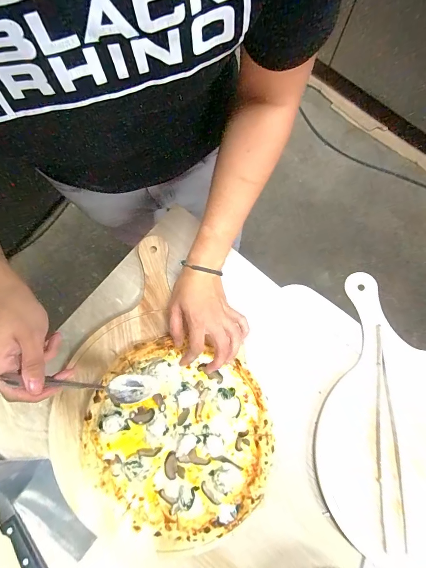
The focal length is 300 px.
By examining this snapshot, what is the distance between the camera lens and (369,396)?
45.0cm

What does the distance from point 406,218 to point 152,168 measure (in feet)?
4.362

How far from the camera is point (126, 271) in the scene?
497mm

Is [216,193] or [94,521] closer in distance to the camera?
[216,193]

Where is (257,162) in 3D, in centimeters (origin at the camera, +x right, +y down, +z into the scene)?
(5.1, -13.9, 35.0)

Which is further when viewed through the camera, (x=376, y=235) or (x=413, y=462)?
(x=376, y=235)

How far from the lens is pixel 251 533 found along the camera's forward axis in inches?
17.24

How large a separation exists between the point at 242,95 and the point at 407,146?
1477mm

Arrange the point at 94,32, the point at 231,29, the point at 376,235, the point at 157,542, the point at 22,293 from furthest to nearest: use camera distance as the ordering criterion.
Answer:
the point at 376,235, the point at 157,542, the point at 22,293, the point at 231,29, the point at 94,32

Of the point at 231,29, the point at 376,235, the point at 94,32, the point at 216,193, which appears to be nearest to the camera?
the point at 94,32

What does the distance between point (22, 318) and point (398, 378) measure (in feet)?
1.615

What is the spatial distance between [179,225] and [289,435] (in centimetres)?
36.6

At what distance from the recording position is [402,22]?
1.303m

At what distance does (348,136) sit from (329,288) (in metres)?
0.763

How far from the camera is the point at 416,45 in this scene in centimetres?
122.4

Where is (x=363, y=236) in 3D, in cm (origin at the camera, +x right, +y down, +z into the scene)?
(68.0, -21.3, 137.7)

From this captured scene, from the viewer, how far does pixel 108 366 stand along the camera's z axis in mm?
461

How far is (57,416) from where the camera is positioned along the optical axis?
450 mm

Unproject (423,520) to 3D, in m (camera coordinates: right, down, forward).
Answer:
(0.286, 0.322, 0.414)

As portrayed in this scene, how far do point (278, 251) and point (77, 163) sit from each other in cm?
97.2

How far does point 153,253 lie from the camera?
0.490 meters

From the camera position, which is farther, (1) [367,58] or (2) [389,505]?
(1) [367,58]

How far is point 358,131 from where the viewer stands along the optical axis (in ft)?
4.759
